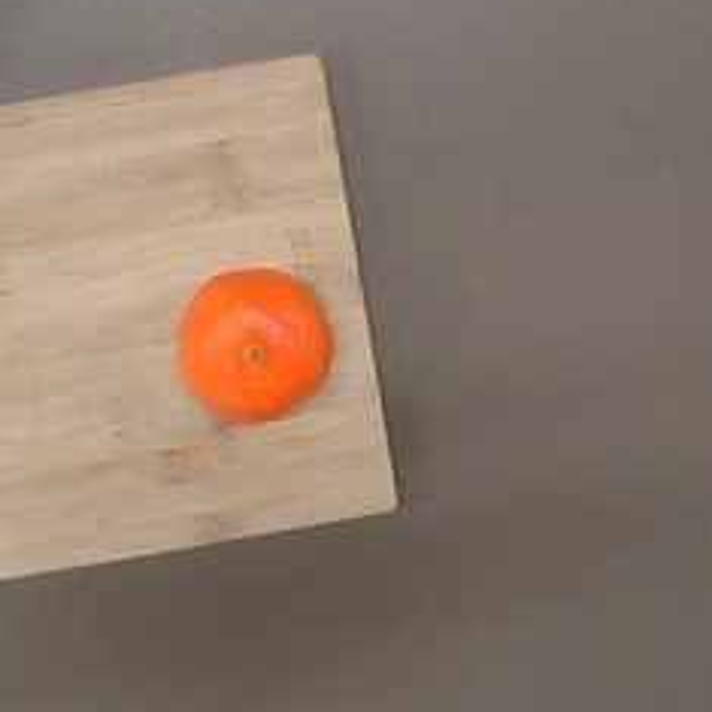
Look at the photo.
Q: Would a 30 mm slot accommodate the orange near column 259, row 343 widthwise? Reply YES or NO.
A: NO
